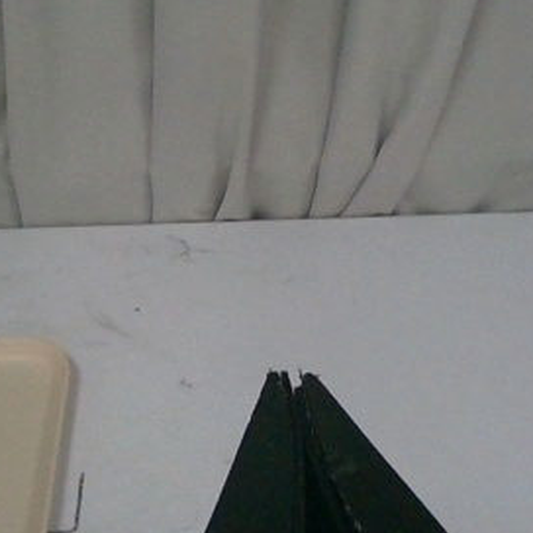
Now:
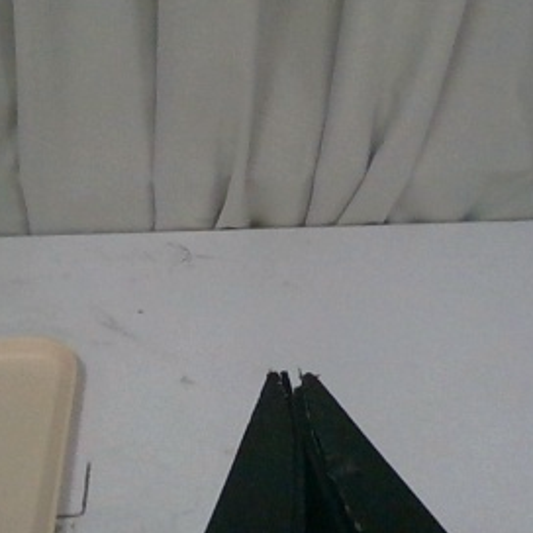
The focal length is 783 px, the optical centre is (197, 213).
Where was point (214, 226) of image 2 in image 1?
[214, 218]
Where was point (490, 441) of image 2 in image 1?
[507, 449]
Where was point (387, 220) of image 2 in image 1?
[394, 211]
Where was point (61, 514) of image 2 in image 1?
[52, 530]
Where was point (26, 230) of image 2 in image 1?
[17, 222]
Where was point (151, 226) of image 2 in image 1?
[149, 218]
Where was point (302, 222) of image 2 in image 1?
[306, 213]
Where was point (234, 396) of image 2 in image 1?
[235, 401]
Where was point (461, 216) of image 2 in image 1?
[472, 207]
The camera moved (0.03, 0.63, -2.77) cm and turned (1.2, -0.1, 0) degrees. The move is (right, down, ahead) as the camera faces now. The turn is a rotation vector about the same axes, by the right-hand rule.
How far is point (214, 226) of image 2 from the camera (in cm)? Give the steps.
Same point in image 1: (214, 218)
Lens distortion: small
With the camera's turn undone = (214, 218) rotated by (-1.2, 0.1, 0) degrees = (215, 234)
Shift in y = 234 − 226 = 8 px, too small to triangulate
Depth ≈ 64.9 cm
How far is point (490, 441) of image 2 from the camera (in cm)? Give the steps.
Same point in image 1: (507, 449)
Lens distortion: small
With the camera's turn undone = (507, 449) rotated by (-1.2, 0.1, 0) degrees = (511, 467)
Shift in y = 467 − 441 = 26 px
Pixels from centre = 467 − 213 = 254 px
Depth = (focal length × move down − pixels from centre × move ahead) ÷ shift = (783 × 0.63 − 254 × (-2.77)) ÷ 26 = (493.29 − (-703.58)) ÷ 26 = 1196.87 ÷ 26 = 46.0 cm
